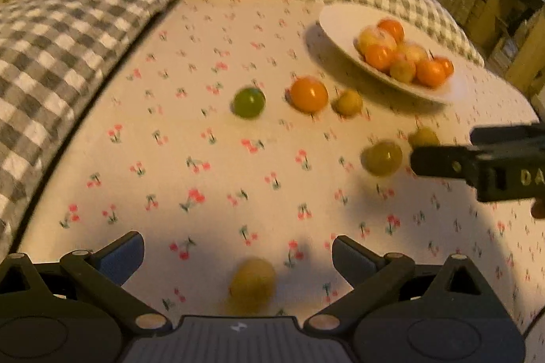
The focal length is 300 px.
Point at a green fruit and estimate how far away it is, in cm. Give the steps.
Pixel: (249, 102)
Edges: (241, 118), (256, 87)
Size in the image = √((256 − 241)² + (118 − 87)²) = 34 px
Actual size ≈ 2.8 cm
Distance = focal length × actual size / size in the image = 300 × 2.8 / 34 = 24.7 cm
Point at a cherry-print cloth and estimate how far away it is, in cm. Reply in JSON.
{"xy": [208, 174], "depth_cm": 21.3}
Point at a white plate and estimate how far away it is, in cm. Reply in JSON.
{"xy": [338, 24], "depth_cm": 32.3}
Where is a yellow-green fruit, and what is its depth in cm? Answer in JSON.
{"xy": [252, 283], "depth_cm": 15.6}
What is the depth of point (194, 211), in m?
0.194
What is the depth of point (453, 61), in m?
0.406
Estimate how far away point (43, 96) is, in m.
0.190
